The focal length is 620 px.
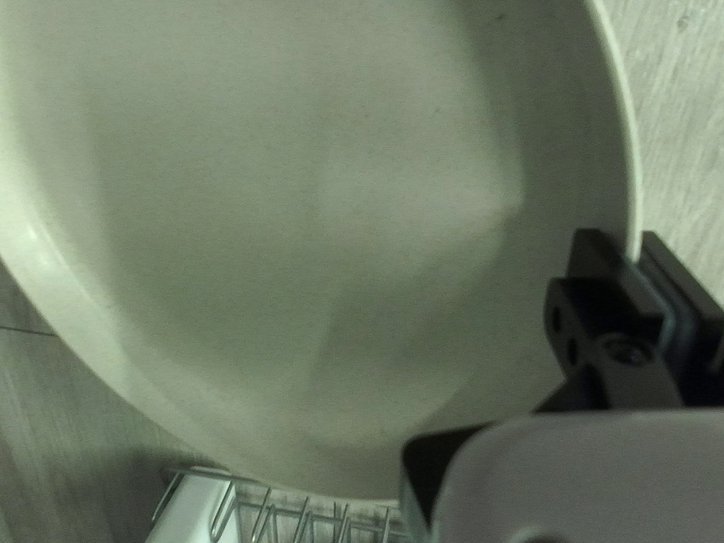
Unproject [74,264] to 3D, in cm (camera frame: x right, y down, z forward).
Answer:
(-10.9, -0.2, 23.6)

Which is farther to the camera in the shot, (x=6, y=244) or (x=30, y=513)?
(x=30, y=513)

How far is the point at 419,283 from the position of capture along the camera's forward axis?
202mm

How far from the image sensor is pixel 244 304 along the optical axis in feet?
0.754

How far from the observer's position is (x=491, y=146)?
173mm

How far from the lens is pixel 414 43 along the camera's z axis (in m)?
0.167

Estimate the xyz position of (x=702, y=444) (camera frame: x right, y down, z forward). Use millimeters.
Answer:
(42, 21, 76)

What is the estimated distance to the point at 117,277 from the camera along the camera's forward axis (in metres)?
0.237

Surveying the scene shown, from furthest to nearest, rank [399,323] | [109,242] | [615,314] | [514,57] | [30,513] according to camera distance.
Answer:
1. [30,513]
2. [109,242]
3. [399,323]
4. [514,57]
5. [615,314]

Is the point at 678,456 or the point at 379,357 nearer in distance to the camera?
the point at 678,456

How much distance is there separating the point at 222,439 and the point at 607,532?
193 mm

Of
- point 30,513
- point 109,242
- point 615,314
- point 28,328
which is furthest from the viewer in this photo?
point 30,513

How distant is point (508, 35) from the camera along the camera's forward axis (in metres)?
0.154

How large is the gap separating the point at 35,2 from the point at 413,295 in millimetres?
150

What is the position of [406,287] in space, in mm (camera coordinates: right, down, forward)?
(15, 5, 205)

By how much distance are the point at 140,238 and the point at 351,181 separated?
0.085 meters

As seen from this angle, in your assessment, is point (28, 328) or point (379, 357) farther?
point (28, 328)

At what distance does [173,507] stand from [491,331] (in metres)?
0.299

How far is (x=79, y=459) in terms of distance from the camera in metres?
0.462

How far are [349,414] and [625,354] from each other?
0.131 metres

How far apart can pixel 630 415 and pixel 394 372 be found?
0.454ft

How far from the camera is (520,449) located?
0.251 feet

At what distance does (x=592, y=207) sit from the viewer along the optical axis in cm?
15.8
